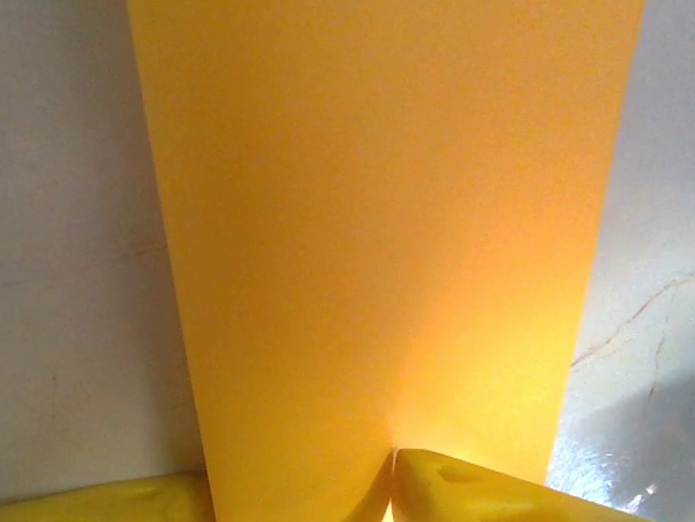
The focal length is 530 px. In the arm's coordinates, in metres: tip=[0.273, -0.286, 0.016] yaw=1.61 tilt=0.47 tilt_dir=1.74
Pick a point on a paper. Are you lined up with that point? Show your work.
Paper: pixel (380, 225)
Where the gripper would land: (282, 477)
Error right in the image ≈ 0.017 m
Error up in the image ≈ 0.044 m
Image right, in the arm's axes = (cos(yaw), sin(yaw)) = (cos(1.61), sin(1.61)) = (-0.039, 0.999)
Image up, in the arm's axes = (-sin(yaw), cos(yaw)) = (-0.999, -0.039)
Move = error right × image right + error up × image up = 0.017 × (-0.039, 0.999) + 0.044 × (-0.999, -0.039) = (-0.045, 0.015) m
Goal = tip + move = (0.273, -0.286) + (-0.045, 0.015) = (0.228, -0.271) m
Distance to move = √((-0.045)² + 0.015²) = 0.047 m
Lined up (within 0.02 m)? 0.047 ≥ 0.02, so no
